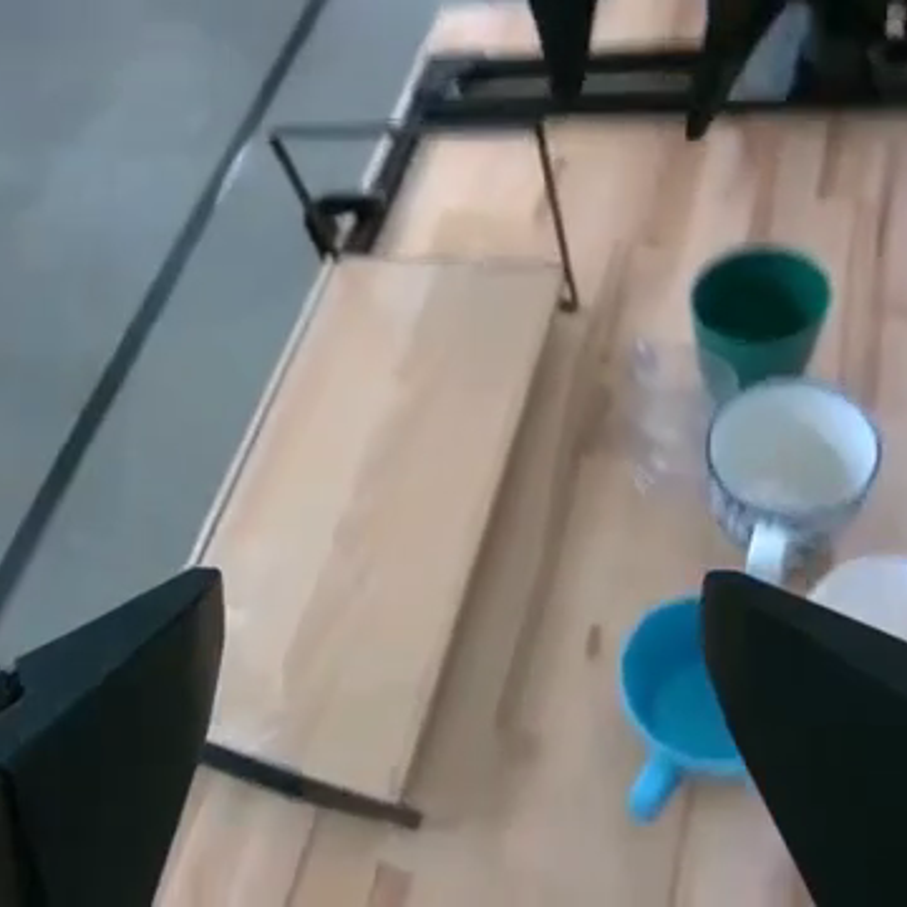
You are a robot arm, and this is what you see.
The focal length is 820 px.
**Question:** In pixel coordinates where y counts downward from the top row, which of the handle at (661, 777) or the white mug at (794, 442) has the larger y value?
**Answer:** The handle

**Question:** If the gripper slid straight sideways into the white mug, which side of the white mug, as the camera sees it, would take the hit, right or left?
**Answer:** Left

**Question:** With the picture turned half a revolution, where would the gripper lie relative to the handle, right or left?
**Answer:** Right

